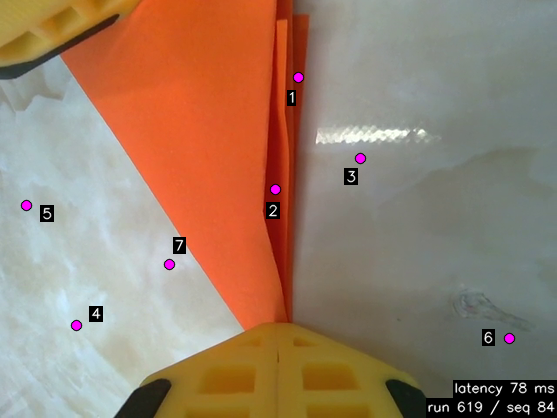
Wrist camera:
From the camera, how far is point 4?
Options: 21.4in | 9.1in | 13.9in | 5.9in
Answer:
5.9in
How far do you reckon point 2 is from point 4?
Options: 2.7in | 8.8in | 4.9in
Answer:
4.9in
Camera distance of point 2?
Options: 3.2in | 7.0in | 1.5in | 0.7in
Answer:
3.2in
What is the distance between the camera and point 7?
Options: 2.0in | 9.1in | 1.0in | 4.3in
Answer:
4.3in
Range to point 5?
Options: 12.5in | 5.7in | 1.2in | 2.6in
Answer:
5.7in
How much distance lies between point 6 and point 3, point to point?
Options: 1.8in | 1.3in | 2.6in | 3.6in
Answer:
1.8in
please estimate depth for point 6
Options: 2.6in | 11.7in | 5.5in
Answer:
2.6in
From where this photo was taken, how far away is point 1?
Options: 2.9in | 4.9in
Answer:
2.9in
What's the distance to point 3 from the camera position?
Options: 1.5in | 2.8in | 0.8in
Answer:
2.8in
